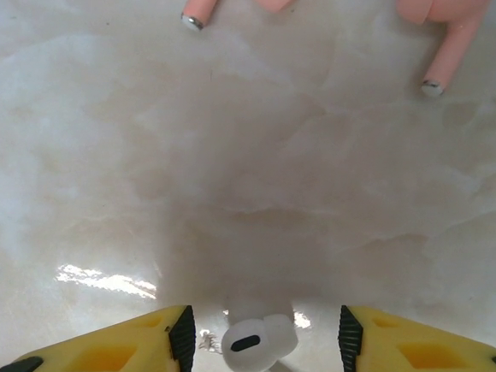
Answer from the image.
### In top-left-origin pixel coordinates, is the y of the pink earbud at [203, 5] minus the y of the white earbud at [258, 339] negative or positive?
negative

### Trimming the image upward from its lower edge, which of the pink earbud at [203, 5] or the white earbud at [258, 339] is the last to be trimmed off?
the pink earbud

